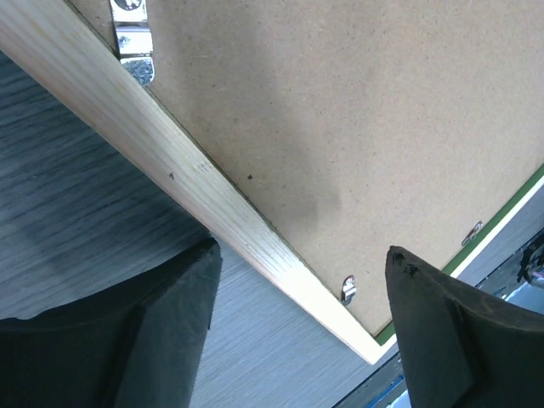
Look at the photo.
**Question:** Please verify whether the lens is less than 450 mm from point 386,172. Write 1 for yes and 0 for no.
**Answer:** 1

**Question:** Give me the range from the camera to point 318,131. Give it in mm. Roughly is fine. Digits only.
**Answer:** 145

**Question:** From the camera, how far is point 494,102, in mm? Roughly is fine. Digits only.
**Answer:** 205

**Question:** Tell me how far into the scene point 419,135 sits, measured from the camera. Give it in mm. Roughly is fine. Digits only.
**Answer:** 183

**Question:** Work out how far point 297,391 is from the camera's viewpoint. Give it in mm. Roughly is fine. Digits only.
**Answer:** 269

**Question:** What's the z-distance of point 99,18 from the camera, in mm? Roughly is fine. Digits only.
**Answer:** 90

